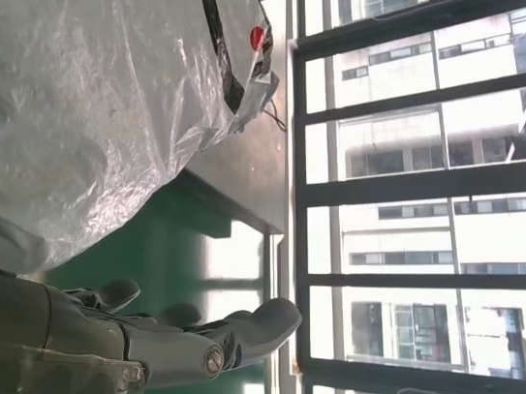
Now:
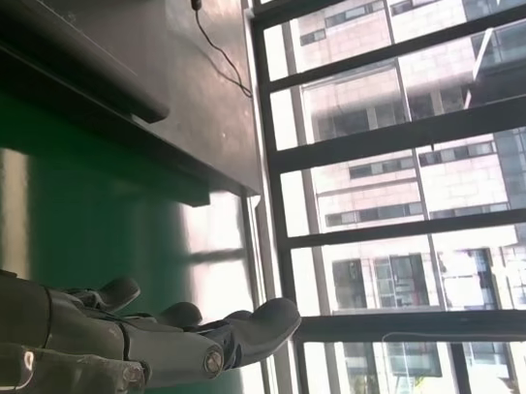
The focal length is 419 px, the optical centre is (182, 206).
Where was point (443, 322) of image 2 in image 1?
[464, 385]
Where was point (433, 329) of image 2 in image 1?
[452, 391]
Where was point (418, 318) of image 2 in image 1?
[438, 377]
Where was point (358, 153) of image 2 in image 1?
[389, 196]
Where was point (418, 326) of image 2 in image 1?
[437, 386]
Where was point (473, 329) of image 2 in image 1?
out of view
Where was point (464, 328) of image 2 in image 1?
out of view
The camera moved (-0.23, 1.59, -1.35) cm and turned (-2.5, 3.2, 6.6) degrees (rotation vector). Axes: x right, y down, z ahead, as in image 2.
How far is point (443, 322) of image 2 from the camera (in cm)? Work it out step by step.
Same point in image 1: (464, 385)
Lens distortion: small
Without the rotation = (464, 385) rotated by (2.5, -3.2, -6.6) degrees = (444, 328)
Disparity in y = 328 - 322 = 6 px, too small to triangulate
Depth ~ 202.5 cm
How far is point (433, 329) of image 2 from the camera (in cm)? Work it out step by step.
Same point in image 1: (452, 391)
Lens distortion: small
Without the rotation = (452, 391) rotated by (2.5, -3.2, -6.6) degrees = (433, 335)
Disparity in y = 335 - 329 = 6 px, too small to triangulate
Depth ~ 202.8 cm
